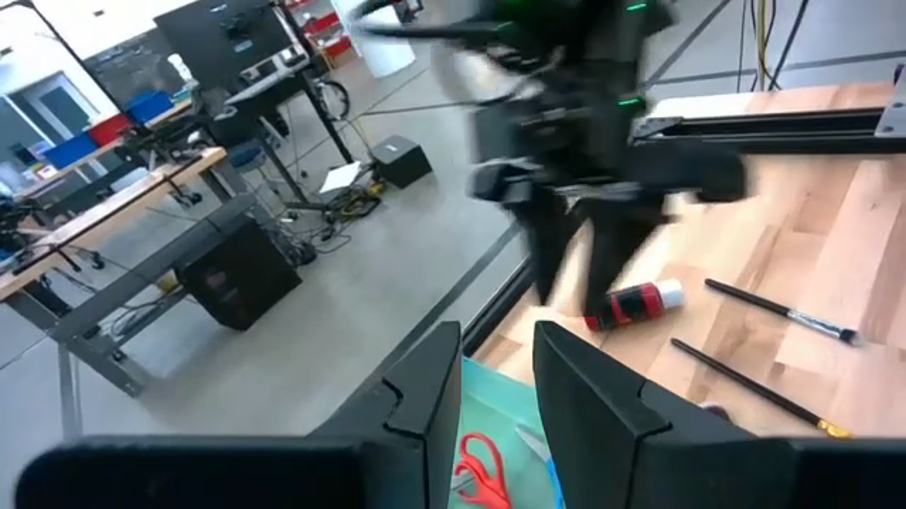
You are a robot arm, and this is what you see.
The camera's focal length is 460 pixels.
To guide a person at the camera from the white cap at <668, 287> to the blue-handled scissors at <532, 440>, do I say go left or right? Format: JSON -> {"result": "left"}
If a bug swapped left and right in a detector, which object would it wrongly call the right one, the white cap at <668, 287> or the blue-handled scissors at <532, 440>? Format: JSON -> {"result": "the blue-handled scissors"}
